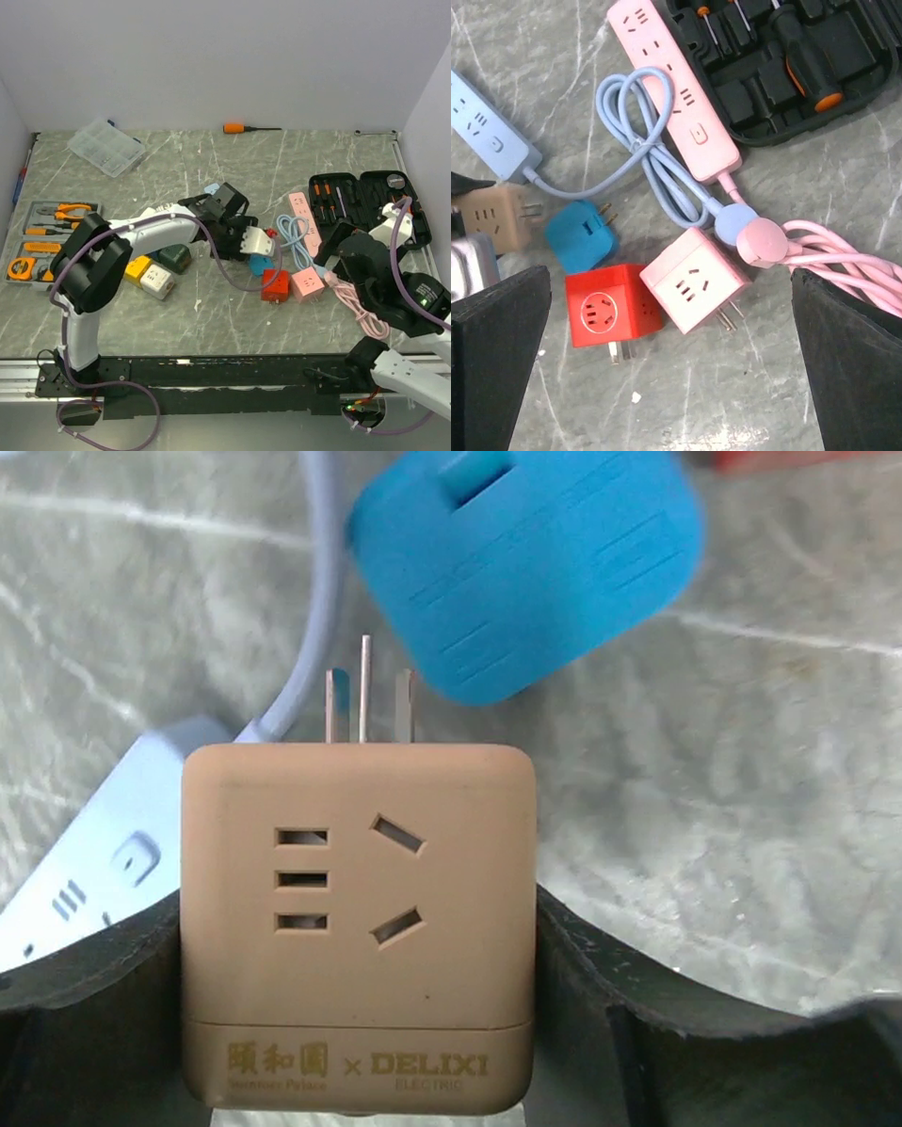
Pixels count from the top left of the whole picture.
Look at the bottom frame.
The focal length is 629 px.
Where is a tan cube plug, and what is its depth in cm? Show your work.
Pixel: (427, 784)
Edge pixels: (180, 927), (535, 927)
Span in the image = 535 - 180 = 355 px
Real span ~ 5.5 cm
Depth = focal length * real span / span in the image = 629 * 5.5 / 355 = 9.7 cm
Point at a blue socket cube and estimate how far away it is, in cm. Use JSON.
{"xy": [528, 569], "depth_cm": 12.9}
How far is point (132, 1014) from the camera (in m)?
0.083
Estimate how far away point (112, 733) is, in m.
0.203
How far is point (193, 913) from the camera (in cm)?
9.5
